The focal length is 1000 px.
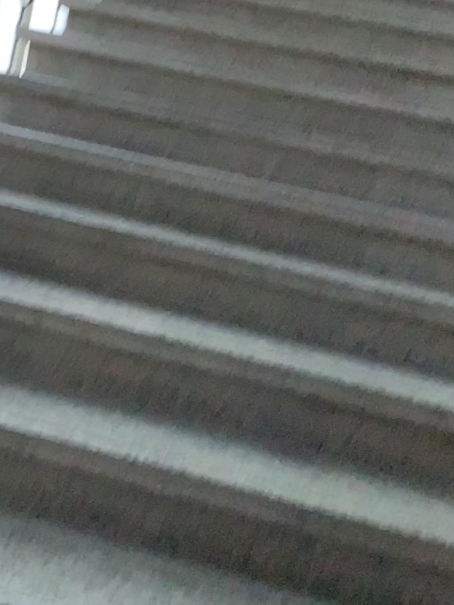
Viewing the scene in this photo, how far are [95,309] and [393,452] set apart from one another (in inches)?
26.3

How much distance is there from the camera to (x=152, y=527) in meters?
1.78

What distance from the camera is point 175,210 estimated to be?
2.58m

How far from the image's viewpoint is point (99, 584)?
5.32ft

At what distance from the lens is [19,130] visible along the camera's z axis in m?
2.76

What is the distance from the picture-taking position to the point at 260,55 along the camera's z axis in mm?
3419

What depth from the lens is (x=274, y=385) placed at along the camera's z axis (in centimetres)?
204

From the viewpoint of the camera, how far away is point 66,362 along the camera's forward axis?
2057 mm

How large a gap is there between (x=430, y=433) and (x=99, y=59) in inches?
74.0

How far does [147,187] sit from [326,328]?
67cm

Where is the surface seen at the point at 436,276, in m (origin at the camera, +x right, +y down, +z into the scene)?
(0.51, -0.06, 2.53)

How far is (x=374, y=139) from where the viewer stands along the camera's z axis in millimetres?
2993

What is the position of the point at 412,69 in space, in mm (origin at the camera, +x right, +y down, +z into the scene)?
(622, -788, 3405)

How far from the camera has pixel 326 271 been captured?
2.41 m

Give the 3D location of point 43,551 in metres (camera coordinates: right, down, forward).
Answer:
(-0.31, 0.41, 1.68)
